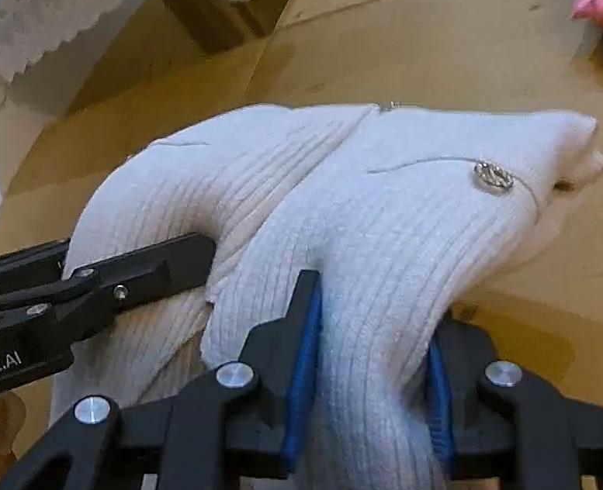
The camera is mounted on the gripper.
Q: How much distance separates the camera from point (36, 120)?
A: Approx. 0.919 m.
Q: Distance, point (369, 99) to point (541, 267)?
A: Approx. 0.224 m.
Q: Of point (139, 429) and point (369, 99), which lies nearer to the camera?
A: Point (139, 429).
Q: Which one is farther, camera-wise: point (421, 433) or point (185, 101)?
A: Point (185, 101).
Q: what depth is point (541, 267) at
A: Approx. 0.252 m.
